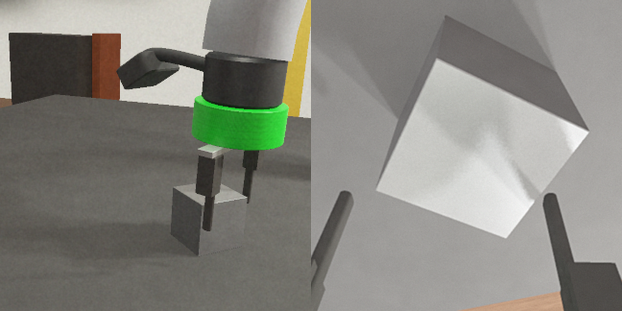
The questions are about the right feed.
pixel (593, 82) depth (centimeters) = 17.1
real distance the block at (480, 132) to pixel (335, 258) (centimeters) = 16.1
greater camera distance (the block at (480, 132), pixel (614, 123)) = pixel (614, 123)
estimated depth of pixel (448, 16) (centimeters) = 15.4
